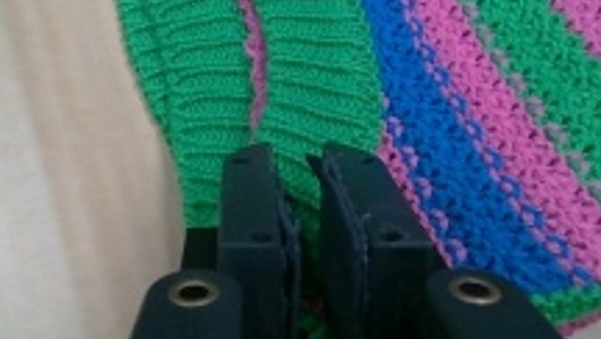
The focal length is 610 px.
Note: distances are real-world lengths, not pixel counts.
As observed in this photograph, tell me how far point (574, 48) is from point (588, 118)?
0.02m

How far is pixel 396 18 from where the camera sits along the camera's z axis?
5.07 inches

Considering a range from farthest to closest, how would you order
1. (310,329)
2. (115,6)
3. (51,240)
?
(115,6), (51,240), (310,329)

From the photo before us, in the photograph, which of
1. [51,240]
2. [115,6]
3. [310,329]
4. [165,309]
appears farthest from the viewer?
[115,6]

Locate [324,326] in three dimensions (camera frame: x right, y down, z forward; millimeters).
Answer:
(3, 23, 91)

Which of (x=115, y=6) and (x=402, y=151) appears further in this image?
(x=115, y=6)

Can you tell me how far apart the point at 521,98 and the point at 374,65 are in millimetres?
29

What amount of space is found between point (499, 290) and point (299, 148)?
0.04 meters

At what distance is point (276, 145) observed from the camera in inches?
3.94

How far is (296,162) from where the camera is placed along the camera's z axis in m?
0.10

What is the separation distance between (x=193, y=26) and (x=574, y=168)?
7.6cm

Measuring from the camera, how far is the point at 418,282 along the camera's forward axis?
73 mm

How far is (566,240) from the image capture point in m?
0.10

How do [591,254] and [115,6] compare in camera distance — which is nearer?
[591,254]

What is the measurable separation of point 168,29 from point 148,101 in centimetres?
1.5

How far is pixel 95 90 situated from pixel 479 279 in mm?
91

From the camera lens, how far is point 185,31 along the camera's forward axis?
12.1 centimetres

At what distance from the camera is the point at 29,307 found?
106 mm

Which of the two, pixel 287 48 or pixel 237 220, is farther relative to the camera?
pixel 287 48

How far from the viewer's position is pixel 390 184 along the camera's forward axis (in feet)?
0.28

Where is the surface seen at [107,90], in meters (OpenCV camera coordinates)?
(-0.042, -0.017, 0.129)

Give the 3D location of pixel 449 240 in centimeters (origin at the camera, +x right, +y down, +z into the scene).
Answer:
(2.4, 1.1, 10.0)

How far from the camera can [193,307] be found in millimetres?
64
